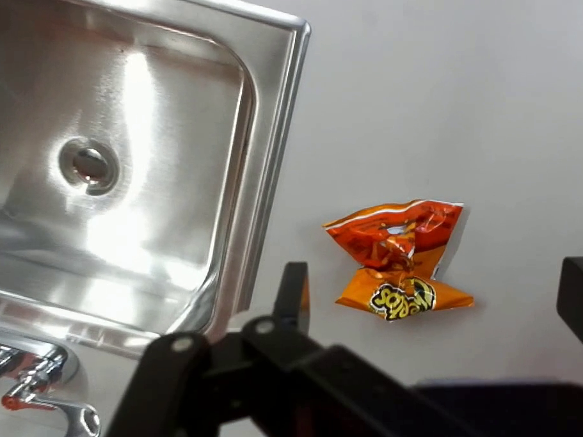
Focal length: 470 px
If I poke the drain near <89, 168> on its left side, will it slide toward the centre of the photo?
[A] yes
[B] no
A
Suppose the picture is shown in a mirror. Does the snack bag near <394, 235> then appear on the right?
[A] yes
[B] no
B
